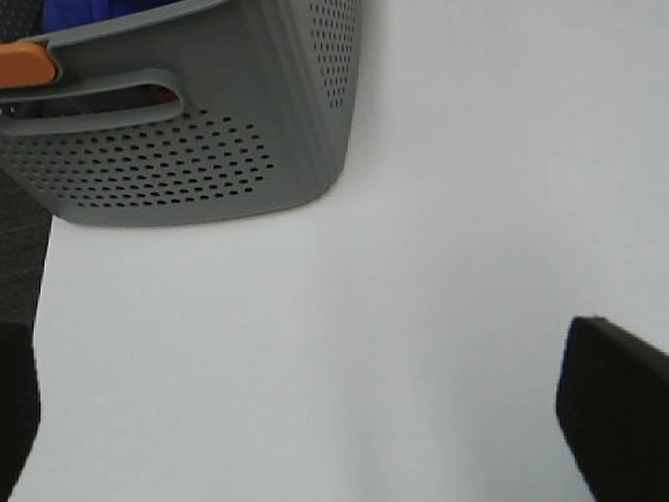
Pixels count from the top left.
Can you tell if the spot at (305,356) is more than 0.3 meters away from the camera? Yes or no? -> Yes
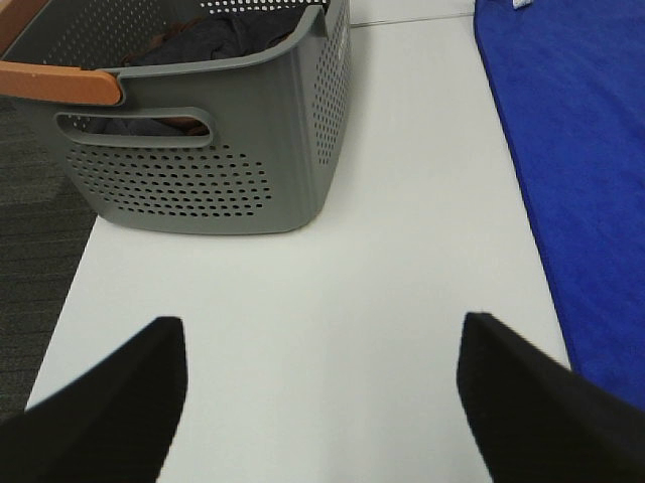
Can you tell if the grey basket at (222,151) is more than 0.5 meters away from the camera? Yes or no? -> No
